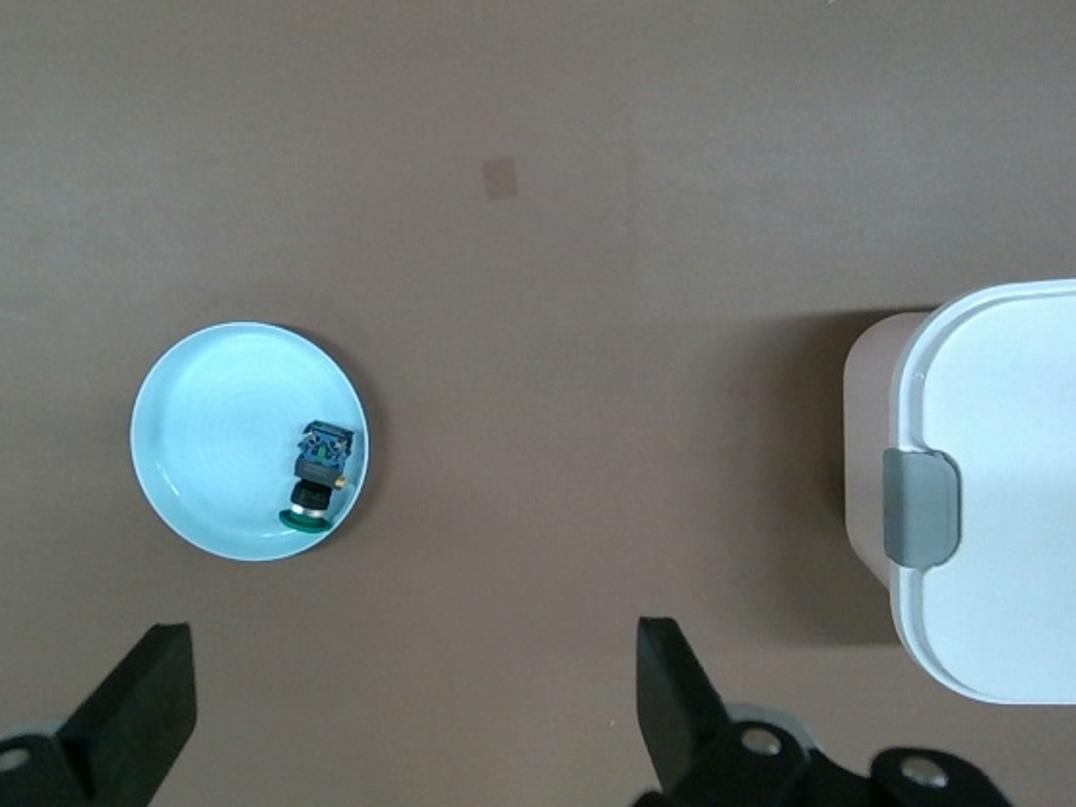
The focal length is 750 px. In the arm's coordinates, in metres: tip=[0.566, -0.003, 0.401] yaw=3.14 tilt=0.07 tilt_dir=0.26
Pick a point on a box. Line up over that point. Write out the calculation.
Box: at (1007, 497)
Going straight down, the gripper lands at: (493, 373)
Gap right in the picture ≈ 0.285 m
Gap up in the picture ≈ -0.052 m
Picture right, in the arm's axes = (cos(yaw), sin(yaw)) = (cos(3.14), sin(3.14)) = (-1.000, 0.002)
Picture up, in the arm's axes = (-sin(yaw), cos(yaw)) = (-0.002, -1.000)
Move = gap right * picture right + gap up * picture up = 0.285 * (-1.000, 0.002) + (-0.052) * (-0.002, -1.000) = (-0.285, 0.053) m
Target = tip + move = (0.566, -0.003) + (-0.285, 0.053) = (0.281, 0.050) m
Length of the move = sqrt((-0.285)^2 + 0.053^2) = 0.290 m
Lined up to begin with (within 0.02 m)? 0.290 >= 0.02, so no
